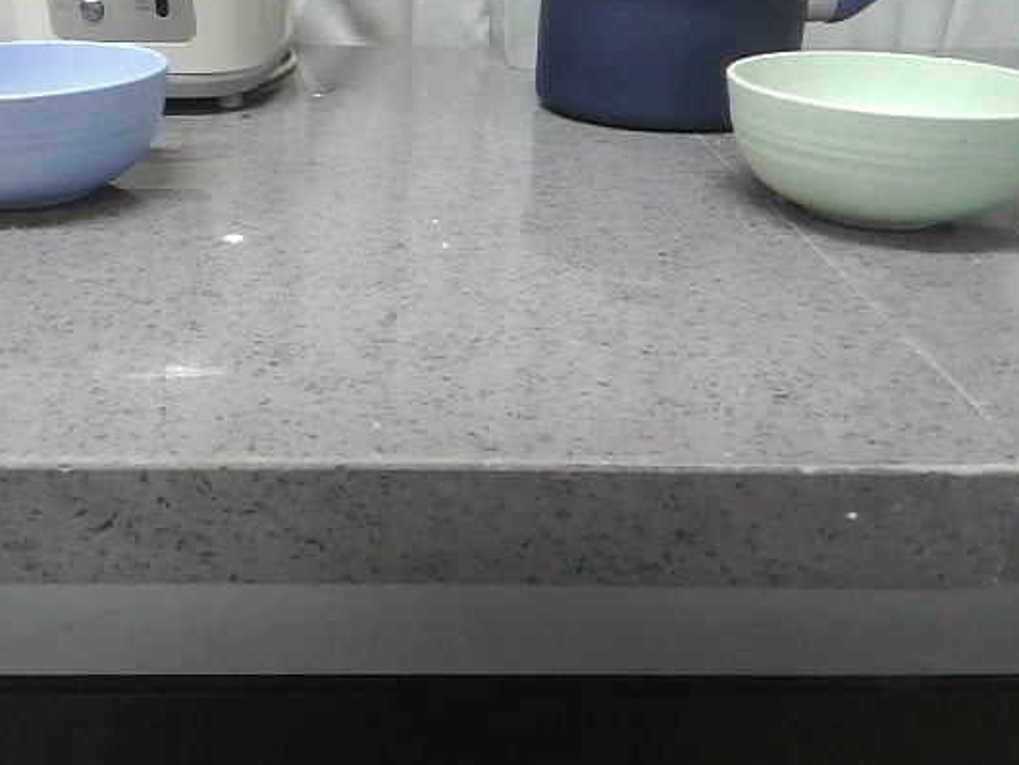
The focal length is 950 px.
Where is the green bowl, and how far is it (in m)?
(865, 139), 0.355 m
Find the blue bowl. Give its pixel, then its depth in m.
(0, 126), 0.371 m
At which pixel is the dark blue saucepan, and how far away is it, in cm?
(623, 52), 53.3 cm
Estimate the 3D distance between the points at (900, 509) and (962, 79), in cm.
27.8
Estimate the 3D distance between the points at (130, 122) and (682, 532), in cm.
28.6
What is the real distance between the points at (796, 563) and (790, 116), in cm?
19.0
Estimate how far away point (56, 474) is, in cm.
24.5
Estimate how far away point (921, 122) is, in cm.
34.5
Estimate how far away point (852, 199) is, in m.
0.375
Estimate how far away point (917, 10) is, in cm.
84.4
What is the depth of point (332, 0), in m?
0.880
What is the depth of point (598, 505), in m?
0.248
